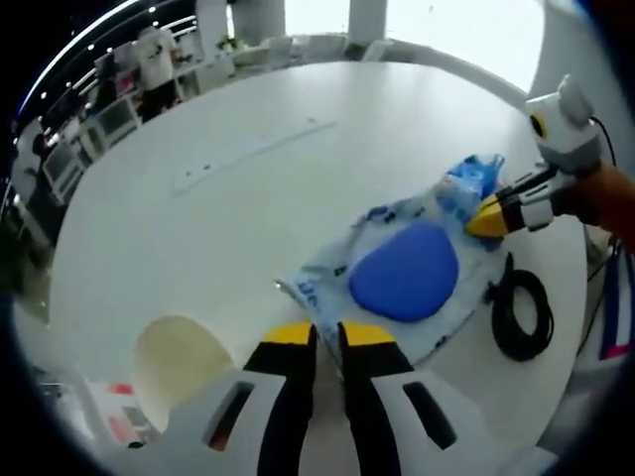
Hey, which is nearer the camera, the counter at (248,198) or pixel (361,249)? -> Pixel (361,249), it seems.
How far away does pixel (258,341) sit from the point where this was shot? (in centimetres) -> Approximately 14.2 centimetres.
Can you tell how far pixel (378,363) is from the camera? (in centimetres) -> 6.9 centimetres from the camera.
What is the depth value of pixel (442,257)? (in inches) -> The depth is 6.6 inches.
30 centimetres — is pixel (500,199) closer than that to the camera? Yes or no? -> Yes
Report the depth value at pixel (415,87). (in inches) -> Pixel (415,87) sits about 21.9 inches away.
